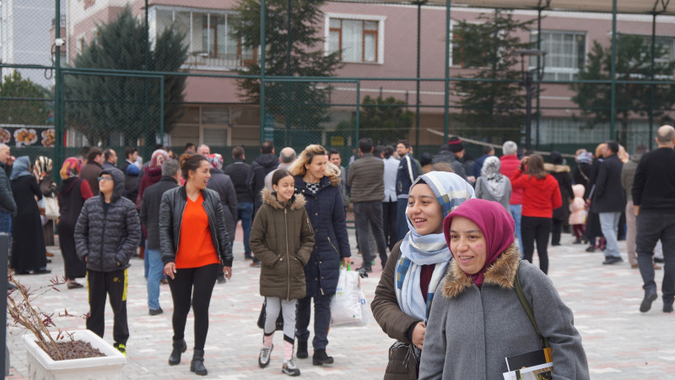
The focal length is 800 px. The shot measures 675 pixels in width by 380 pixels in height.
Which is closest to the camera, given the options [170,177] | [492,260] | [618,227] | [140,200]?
[492,260]

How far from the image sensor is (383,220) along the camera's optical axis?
45.4 ft

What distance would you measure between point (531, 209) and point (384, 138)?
30.0ft

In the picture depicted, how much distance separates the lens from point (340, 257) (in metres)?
7.61

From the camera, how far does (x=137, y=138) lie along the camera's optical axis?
17797mm

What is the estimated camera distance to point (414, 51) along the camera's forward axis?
24969 millimetres

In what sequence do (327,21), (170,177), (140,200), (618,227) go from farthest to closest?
(327,21), (618,227), (140,200), (170,177)

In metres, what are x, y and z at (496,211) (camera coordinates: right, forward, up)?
(0.61, 3.07, -0.08)

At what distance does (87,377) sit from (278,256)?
2.33 meters

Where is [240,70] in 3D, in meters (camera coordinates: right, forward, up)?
(-3.02, 24.78, 3.70)

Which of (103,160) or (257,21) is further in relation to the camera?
(257,21)

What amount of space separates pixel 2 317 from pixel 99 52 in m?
20.9

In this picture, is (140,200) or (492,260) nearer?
(492,260)

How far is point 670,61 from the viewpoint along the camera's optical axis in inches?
1071

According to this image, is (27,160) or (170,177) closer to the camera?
(170,177)

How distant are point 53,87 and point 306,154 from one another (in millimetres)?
12820

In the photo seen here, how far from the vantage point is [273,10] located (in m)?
20.9

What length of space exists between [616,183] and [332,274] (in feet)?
27.7

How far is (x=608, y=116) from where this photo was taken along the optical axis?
25.0 meters

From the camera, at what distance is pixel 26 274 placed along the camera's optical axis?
12633 millimetres

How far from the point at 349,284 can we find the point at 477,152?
52.2 ft

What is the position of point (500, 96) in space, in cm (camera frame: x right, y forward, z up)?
(467, 2291, 267)

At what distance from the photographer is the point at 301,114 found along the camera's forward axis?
1805cm
